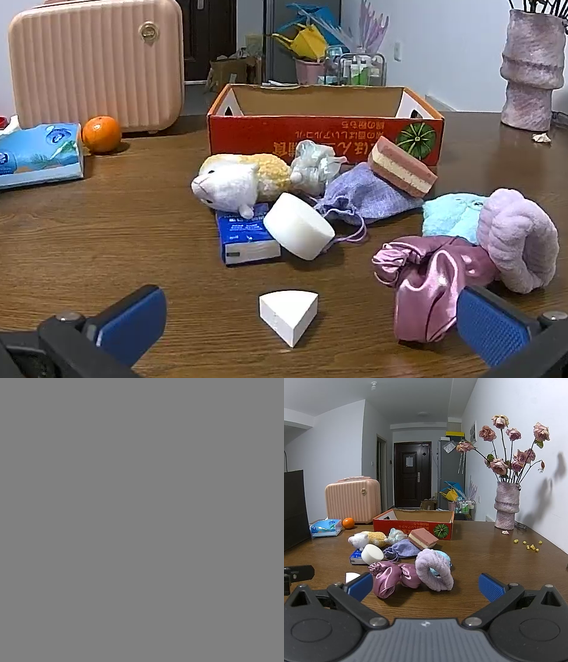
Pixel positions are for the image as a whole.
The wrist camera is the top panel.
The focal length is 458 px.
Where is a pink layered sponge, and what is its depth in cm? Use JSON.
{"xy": [403, 164], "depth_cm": 48.6}
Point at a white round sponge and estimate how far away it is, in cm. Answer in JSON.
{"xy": [299, 225], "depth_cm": 38.3}
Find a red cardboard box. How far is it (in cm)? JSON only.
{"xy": [325, 129], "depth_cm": 61.4}
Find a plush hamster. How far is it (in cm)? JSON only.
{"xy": [236, 181], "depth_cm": 41.7}
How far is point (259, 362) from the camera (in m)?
0.293
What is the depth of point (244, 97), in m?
0.816
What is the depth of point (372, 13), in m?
2.501
